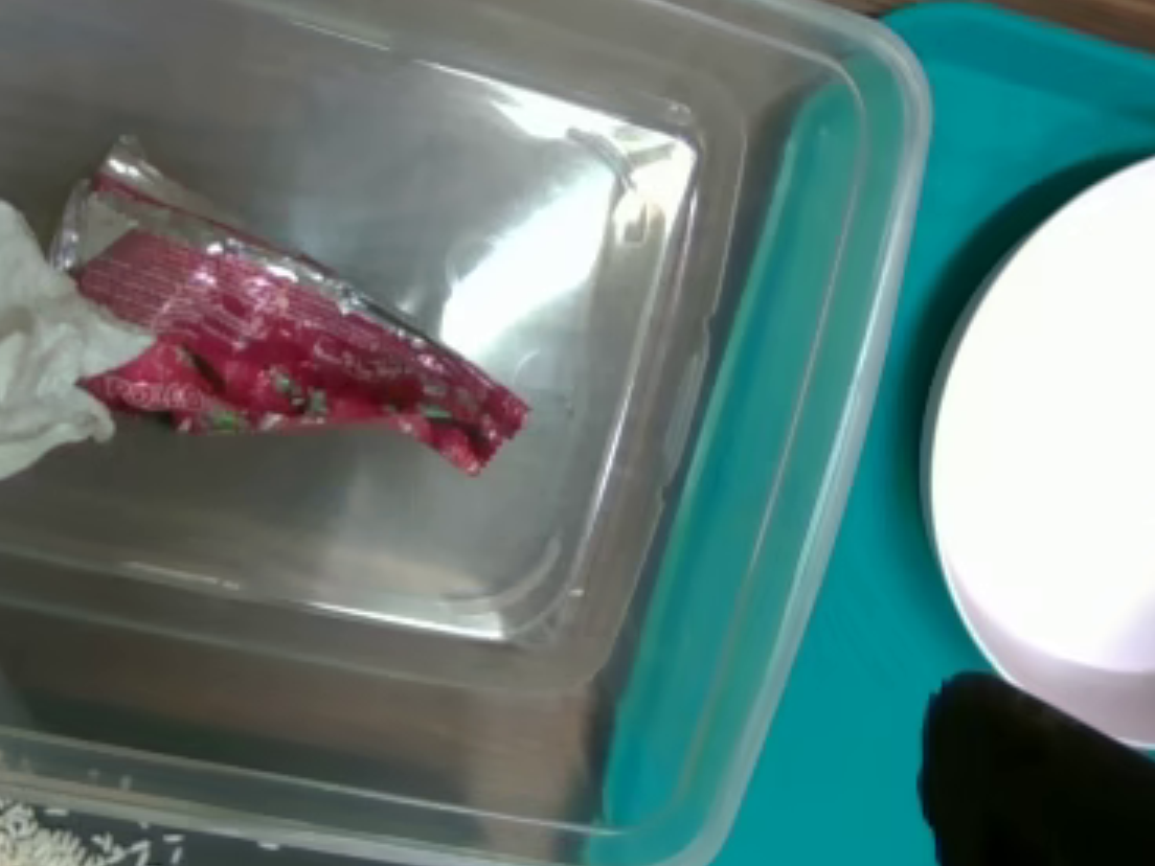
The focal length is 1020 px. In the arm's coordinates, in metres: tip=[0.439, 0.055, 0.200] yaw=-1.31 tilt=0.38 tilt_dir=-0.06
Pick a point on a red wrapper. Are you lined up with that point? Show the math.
Red wrapper: at (284, 352)
Where the gripper would land: (354, 420)
Gap right in the image: about -0.018 m
Gap up in the image: about 0.018 m
Image right, in the arm's axes = (cos(yaw), sin(yaw)) = (cos(-1.31), sin(-1.31)) = (0.258, -0.966)
Image up, in the arm's axes = (-sin(yaw), cos(yaw)) = (0.966, 0.258)
Move = gap right * image right + gap up * image up = -0.018 * (0.258, -0.966) + 0.018 * (0.966, 0.258) = (0.013, 0.022) m
Goal = tip + move = (0.439, 0.055) + (0.013, 0.022) = (0.452, 0.077) m
Length of the move = sqrt(0.013^2 + 0.022^2) = 0.026 m
Lined up (within 0.02 m)? 0.026 >= 0.02, so no
